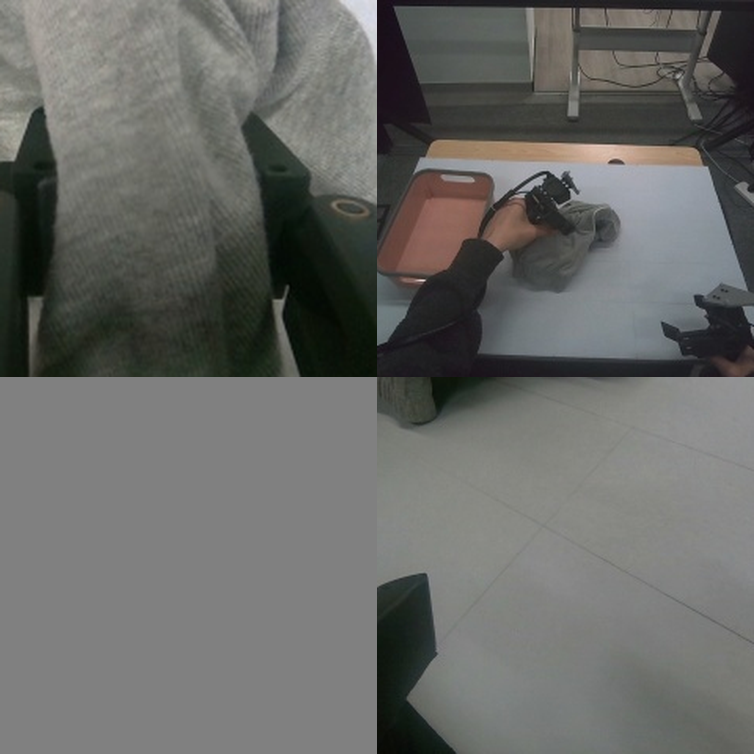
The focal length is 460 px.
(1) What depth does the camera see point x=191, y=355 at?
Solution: About 7.2 cm.
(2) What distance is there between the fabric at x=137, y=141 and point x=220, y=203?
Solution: About 1.9 cm.
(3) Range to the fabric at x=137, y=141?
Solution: About 7.2 cm.
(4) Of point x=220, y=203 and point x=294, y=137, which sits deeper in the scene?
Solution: Point x=294, y=137.
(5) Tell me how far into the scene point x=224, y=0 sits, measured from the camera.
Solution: About 9.4 cm.
